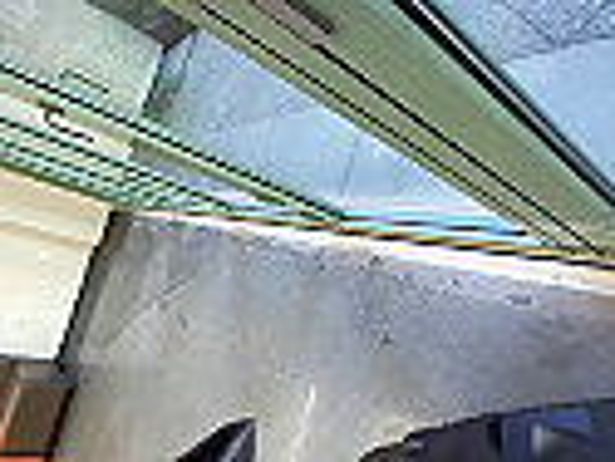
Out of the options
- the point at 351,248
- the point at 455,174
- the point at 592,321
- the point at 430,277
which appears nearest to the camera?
the point at 455,174

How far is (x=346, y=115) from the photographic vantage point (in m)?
0.628

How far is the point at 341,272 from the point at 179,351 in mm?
1447

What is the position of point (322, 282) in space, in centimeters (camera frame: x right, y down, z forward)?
(6.4, 21.7, 186.2)

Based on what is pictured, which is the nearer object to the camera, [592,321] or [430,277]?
[592,321]

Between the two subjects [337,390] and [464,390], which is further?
[337,390]

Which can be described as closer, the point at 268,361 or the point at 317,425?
the point at 317,425

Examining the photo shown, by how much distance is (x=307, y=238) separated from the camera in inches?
80.67

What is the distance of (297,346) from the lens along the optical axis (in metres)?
1.857

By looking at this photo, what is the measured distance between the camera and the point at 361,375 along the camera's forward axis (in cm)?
152.1

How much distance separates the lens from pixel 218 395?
2223 millimetres

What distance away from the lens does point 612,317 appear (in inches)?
38.36

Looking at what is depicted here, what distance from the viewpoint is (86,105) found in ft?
3.349

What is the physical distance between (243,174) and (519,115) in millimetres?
834

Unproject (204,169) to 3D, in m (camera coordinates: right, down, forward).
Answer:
(-0.277, -0.166, 1.219)

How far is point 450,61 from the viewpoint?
474 millimetres

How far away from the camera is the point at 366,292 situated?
5.363ft

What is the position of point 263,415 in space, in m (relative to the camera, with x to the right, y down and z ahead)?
(-0.182, 0.770, 1.863)

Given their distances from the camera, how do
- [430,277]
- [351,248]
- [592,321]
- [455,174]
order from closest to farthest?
[455,174] < [592,321] < [430,277] < [351,248]

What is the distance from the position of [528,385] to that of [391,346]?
0.473m

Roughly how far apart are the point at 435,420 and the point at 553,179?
2.761 ft

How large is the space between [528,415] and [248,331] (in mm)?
1545

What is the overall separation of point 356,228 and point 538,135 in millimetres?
1153
